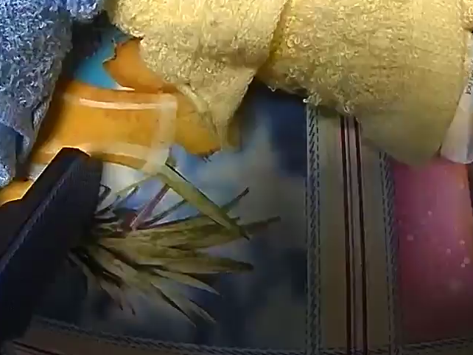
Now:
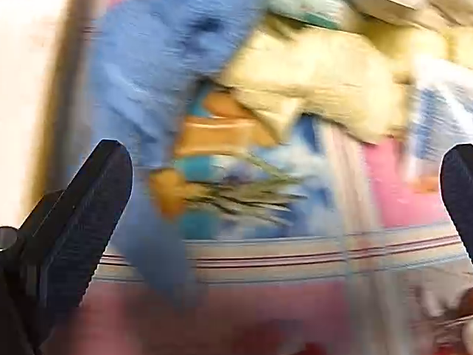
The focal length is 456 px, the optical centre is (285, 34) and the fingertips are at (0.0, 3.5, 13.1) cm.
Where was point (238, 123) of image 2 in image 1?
[155, 103]
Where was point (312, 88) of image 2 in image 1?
[276, 40]
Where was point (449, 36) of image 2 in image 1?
out of view
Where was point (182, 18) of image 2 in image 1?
out of view
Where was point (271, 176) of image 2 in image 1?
[198, 216]
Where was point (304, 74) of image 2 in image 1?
[259, 12]
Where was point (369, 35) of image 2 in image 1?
out of view
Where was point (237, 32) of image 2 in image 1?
out of view
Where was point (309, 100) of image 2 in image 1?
[270, 66]
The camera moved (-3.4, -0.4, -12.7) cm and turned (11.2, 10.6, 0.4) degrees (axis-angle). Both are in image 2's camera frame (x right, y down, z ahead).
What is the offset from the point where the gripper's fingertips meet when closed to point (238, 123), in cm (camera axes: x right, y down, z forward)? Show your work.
Same point in image 1: (155, 103)
Lens distortion: small
Without the rotation = (155, 103) rotated by (-11.2, -10.6, -0.4) degrees = (48, 209)
Disparity in x = 48 − 238 = -190 px
Pixels from centre = 48 − 285 = -237 px
Depth = (focal length × move right − pixels from centre × move ahead) ÷ disparity = (456 × (-3.4) − (-237) × (-12.7)) ÷ (-190) = (-1550.4 − 3009.9) ÷ (-190) = -4560.3 ÷ (-190) = 24.0 cm
Right of the camera = (x − centre x) × depth ÷ focal length = (238 − 285) × 24.0 ÷ 456 = -2.5 cm
Down from the camera = (y − centre y) × depth ÷ focal length = (123 − 34) × 24.0 ÷ 456 = 4.7 cm
From the fingertips = (right, down, depth) − fingertips = (-2.5, 4.7, 24.0) − (0.0, 3.5, 13.1) = (-2.5, 1.2, 10.9) cm
If I closed now, would that point be between the fingertips? no
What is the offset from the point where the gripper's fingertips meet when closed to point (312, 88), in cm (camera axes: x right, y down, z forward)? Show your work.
Same point in image 1: (276, 40)
Lens distortion: small
Without the rotation = (276, 40) rotated by (-11.2, -10.6, -0.4) degrees = (189, 132)
Disparity in x = 189 − 312 = -123 px
Pixels from centre = 189 − 285 = -96 px
Depth = (focal length × move right − pixels from centre × move ahead) ÷ disparity = (456 × (-3.4) − (-96) × (-12.7)) ÷ (-123) = (-1550.4 − 1219.2) ÷ (-123) = -2769.6 ÷ (-123) = 22.5 cm
Right of the camera = (x − centre x) × depth ÷ focal length = (312 − 285) × 22.5 ÷ 456 = 1.3 cm
Down from the camera = (y − centre y) × depth ÷ focal length = (88 − 34) × 22.5 ÷ 456 = 2.7 cm
From the fingertips = (right, down, depth) − fingertips = (1.3, 2.7, 22.5) − (0.0, 3.5, 13.1) = (1.3, -0.8, 9.4) cm
If I closed now, would that point be between the fingertips? no
